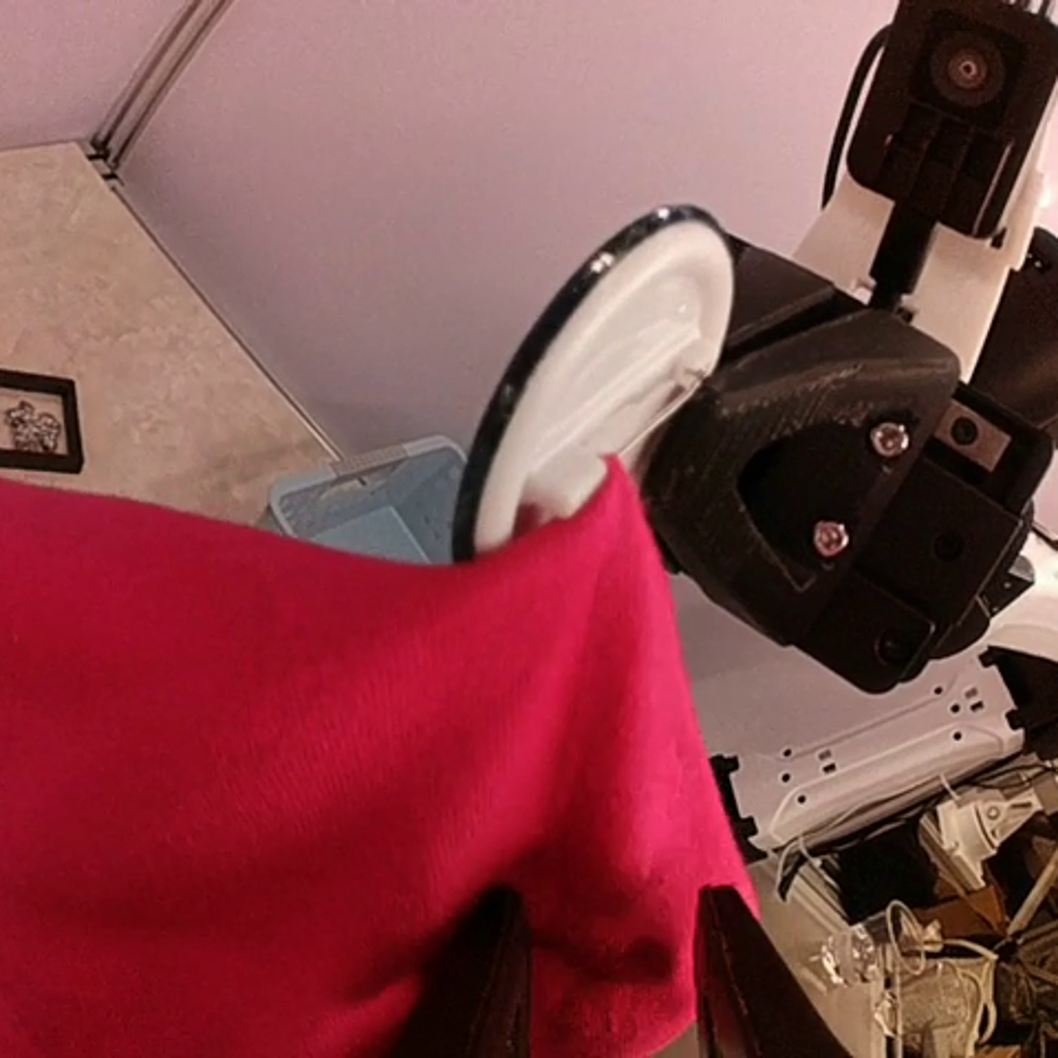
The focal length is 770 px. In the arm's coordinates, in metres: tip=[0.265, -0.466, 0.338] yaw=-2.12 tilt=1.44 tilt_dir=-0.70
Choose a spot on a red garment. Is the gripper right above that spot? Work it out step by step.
Red garment: at (252, 787)
Where the gripper would land: (61, 1051)
Gap right in the image ≈ -0.050 m, ignoring height (the point only appears right of the landing spot because of the viewpoint)
Gap up in the image ≈ -0.006 m, ignoring height (the point only appears above the landing spot because of the viewpoint)
Image right, in the arm's axes = (cos(yaw), sin(yaw)) = (cos(-2.12), sin(-2.12)) = (-0.522, -0.853)
Image up, in the arm's axes = (-sin(yaw), cos(yaw)) = (0.853, -0.522)
Move = gap right × image right + gap up × image up = -0.050 × (-0.522, -0.853) + (-0.006) × (0.853, -0.522) = (0.021, 0.046) m
Target = tip + move = (0.265, -0.466) + (0.021, 0.046) = (0.286, -0.420) m
Distance to move = √(0.021² + 0.046²) = 0.051 m
Lined up (within 0.02 m)? 0.051 ≥ 0.02, so no
